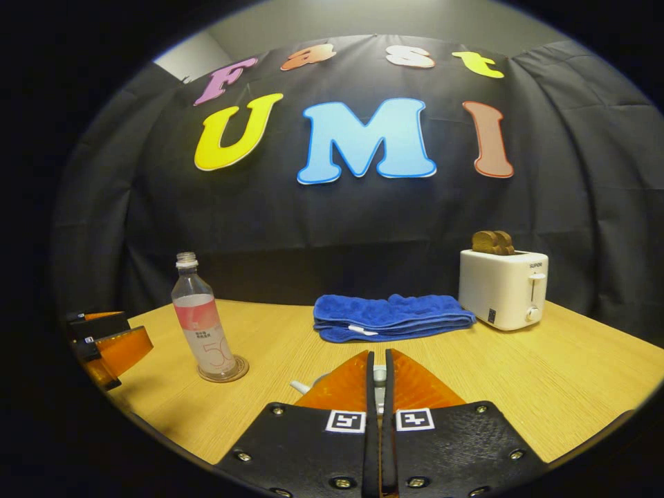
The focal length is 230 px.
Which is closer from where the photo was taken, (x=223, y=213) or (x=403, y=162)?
(x=403, y=162)

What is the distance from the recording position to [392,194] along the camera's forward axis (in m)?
0.550

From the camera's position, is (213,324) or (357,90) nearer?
(213,324)

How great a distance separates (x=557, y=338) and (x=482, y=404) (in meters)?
0.374

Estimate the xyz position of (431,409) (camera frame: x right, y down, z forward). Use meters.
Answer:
(0.033, 0.069, 0.056)

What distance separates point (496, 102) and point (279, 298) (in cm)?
110.0

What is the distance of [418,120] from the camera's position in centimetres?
52.9

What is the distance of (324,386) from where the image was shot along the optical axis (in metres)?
0.091

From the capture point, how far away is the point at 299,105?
59.0 cm

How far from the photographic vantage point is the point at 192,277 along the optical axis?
24.5cm

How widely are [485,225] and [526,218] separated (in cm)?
16.9

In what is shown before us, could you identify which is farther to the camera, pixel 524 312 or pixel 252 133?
pixel 252 133

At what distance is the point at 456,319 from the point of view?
360mm

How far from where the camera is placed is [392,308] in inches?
18.19

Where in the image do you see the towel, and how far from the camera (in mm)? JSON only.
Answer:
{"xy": [391, 317], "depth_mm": 416}

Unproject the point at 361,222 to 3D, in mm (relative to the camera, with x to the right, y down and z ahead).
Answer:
(75, -79, 568)

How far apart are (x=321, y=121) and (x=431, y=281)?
0.629 m

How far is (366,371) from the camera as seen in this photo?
4.11 inches
